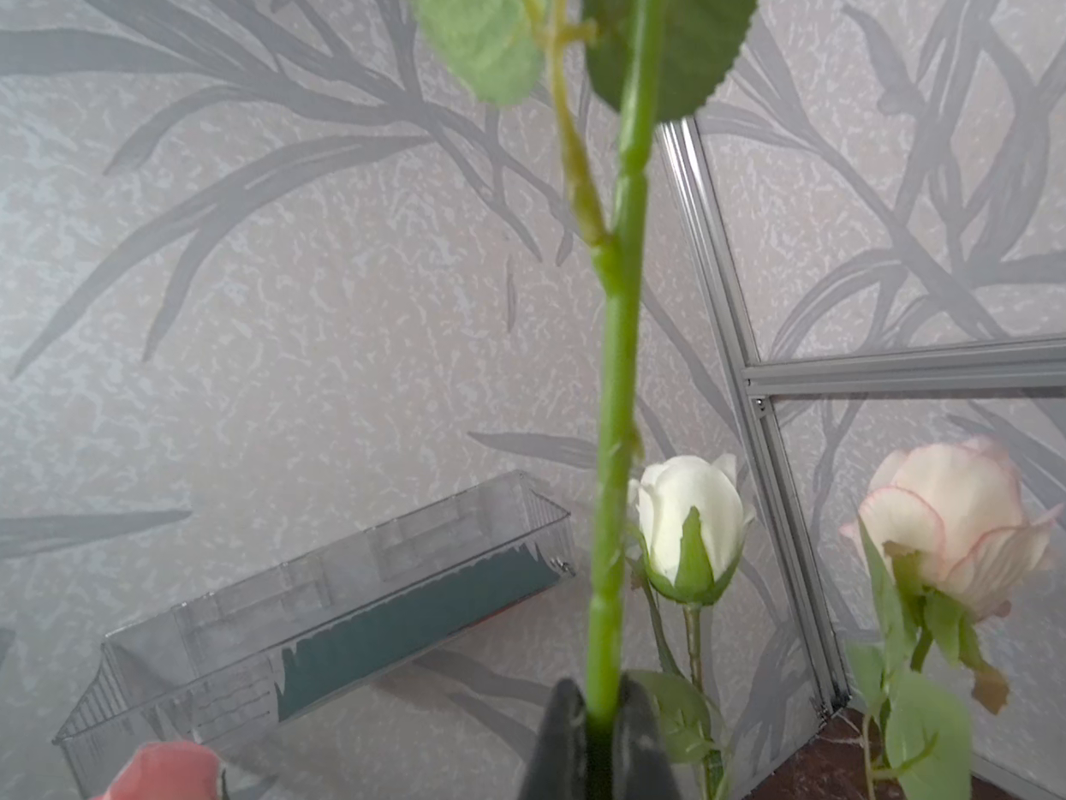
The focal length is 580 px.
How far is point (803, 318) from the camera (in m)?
0.630
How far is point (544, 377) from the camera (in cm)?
61.7
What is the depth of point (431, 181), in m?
0.572
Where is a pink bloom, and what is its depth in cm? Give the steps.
Location: (945, 491)
Edge pixels: (921, 574), (1006, 454)
Span in pixels = √((1006 - 921)² + (574 - 454)²) = 147 px
Physical span ≈ 5.2 cm
Distance from the camera = focal length · physical span / span in pixels = 580 · 5.2 / 147 = 20.5 cm
